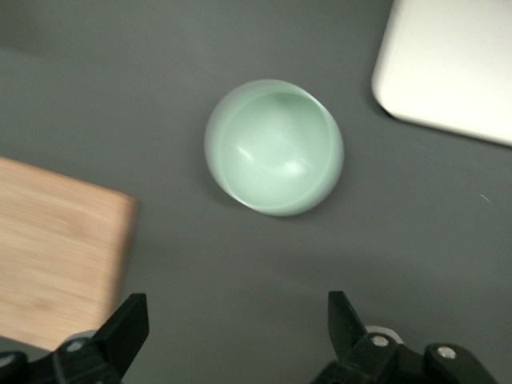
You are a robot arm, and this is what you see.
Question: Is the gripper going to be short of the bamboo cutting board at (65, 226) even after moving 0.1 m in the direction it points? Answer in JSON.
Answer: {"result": true}

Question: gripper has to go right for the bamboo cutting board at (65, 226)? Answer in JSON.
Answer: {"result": false}

